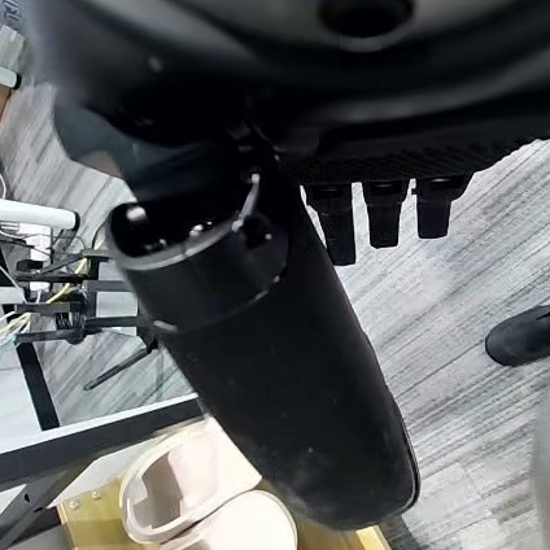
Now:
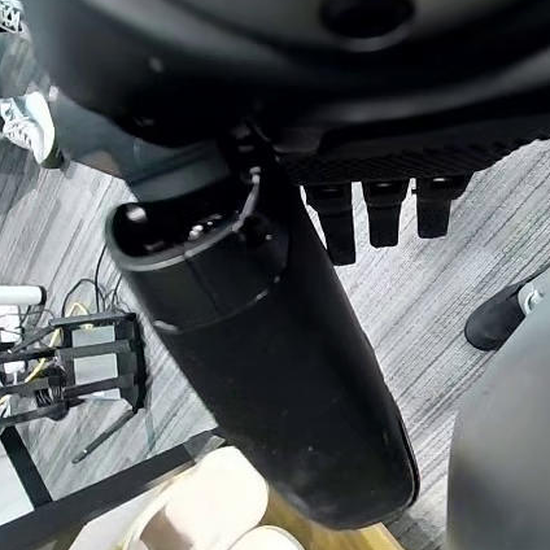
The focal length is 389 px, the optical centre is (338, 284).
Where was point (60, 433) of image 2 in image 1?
[73, 357]
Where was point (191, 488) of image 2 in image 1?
[196, 441]
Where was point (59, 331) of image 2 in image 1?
[86, 260]
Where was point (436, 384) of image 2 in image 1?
[444, 387]
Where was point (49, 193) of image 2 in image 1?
hidden
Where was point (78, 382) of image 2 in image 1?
[98, 313]
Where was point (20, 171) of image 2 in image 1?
hidden
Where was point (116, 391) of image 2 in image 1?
[132, 328]
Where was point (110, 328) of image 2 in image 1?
hidden
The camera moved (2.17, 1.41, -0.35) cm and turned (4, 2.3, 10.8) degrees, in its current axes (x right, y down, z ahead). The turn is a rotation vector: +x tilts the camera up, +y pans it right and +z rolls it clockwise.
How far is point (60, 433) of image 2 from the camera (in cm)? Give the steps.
Same point in image 1: (73, 357)
Lens distortion: small
Corrected for the turn = (73, 357) rotated by (-4, -2.3, -10.8) degrees = (66, 441)
Shift in y = 441 − 433 = 8 px, too small to triangulate
Depth ≈ 103.3 cm
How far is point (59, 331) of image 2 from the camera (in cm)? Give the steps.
Same point in image 1: (86, 260)
Lens distortion: small
Corrected for the turn = (86, 260) rotated by (-4, -2.3, -10.8) degrees = (65, 337)
Shift in x = 65 − 59 = 6 px, too small to triangulate
Depth ≈ 88.8 cm
